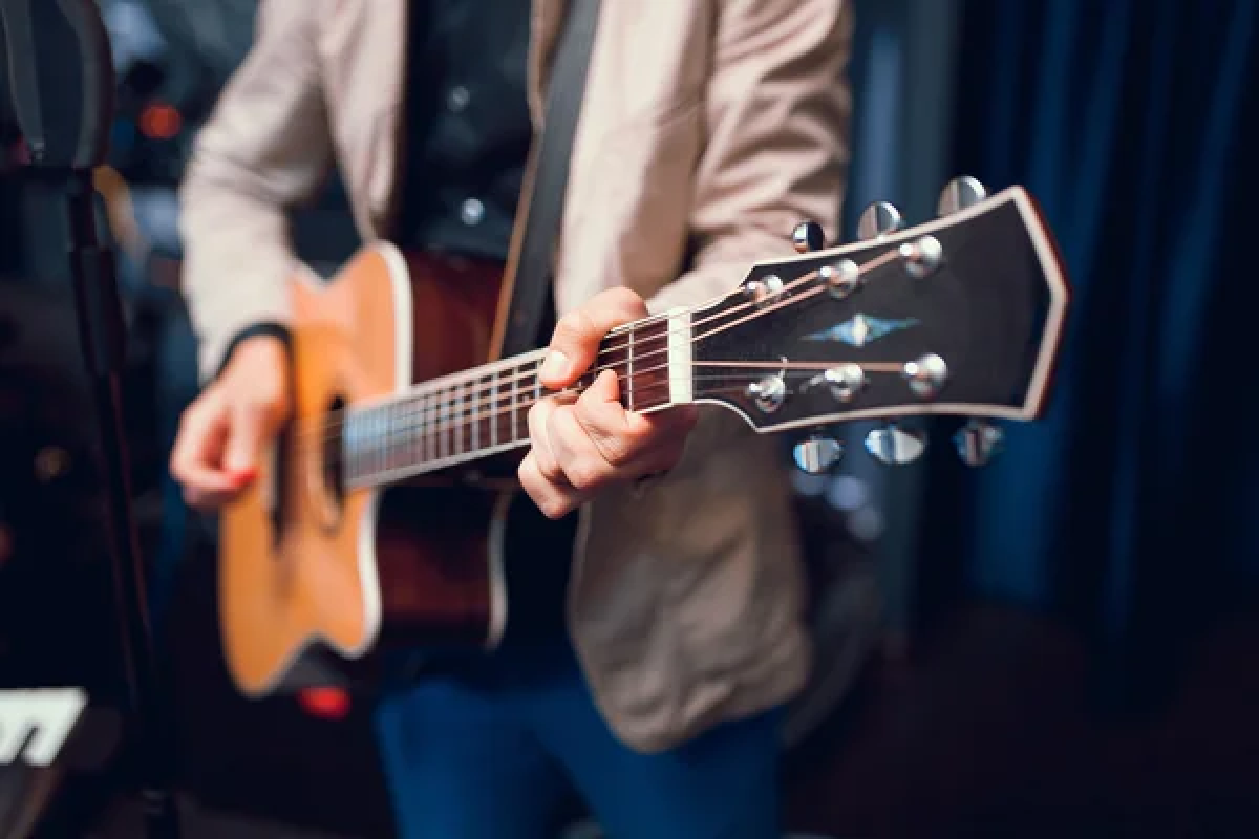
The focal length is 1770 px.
To fit around the fretboard near x=496, y=405, the fingers should spread 5.1 centimetres.
From the lens, the acoustic guitar near x=473, y=412 is about 101.9 centimetres away.
Measured from the camera, the closer of the guitar headstock near x=894, y=326 and the guitar body near x=366, y=531 is the guitar headstock.
